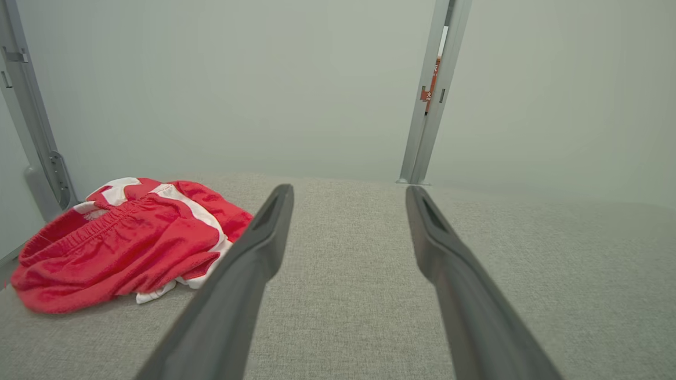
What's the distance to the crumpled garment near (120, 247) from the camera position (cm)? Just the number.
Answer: 26.0
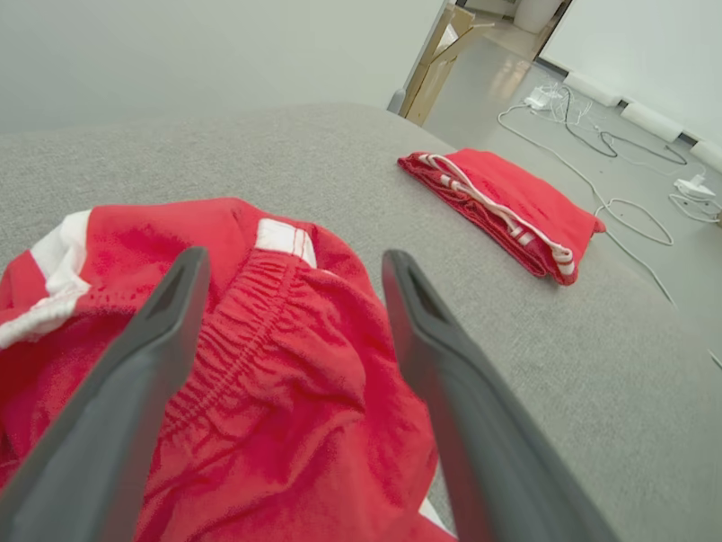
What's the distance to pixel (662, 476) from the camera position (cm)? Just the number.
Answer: 29.6
